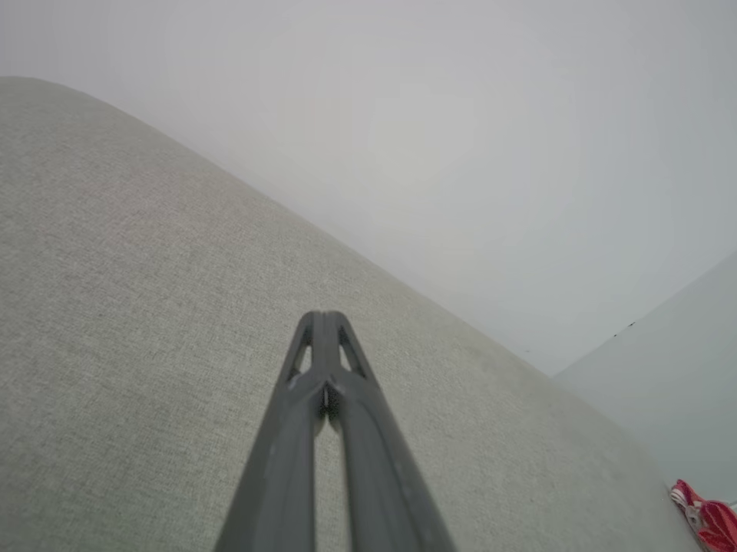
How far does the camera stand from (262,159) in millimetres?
563

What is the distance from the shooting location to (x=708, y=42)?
50.9cm

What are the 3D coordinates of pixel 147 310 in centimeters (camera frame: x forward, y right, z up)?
(21.1, -13.2, -2.1)

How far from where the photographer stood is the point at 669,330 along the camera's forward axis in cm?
85.8

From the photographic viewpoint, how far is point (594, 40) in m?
0.502

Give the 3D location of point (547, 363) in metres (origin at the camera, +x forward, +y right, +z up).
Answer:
(0.877, 0.388, -0.192)

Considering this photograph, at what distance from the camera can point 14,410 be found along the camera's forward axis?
140 millimetres

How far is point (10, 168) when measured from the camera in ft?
0.748

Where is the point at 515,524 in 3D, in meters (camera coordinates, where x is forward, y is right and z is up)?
(0.284, 0.104, -0.178)

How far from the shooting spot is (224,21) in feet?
1.504

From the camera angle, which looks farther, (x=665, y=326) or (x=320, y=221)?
(x=665, y=326)

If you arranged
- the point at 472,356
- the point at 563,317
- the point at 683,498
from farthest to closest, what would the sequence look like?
the point at 563,317 > the point at 683,498 > the point at 472,356

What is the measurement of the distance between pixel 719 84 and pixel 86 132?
795mm

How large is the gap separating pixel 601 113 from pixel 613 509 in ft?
1.657

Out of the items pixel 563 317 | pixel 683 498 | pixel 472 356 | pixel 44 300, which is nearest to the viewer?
pixel 44 300

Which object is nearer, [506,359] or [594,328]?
[506,359]

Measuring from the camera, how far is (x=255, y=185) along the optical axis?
1.909 ft

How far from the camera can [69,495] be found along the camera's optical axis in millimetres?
136

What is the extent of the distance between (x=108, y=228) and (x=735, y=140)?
0.838 m

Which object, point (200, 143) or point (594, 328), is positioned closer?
point (200, 143)

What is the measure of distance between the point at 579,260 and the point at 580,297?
91 mm

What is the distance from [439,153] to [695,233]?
19.73 inches

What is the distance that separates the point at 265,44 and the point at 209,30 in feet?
0.248
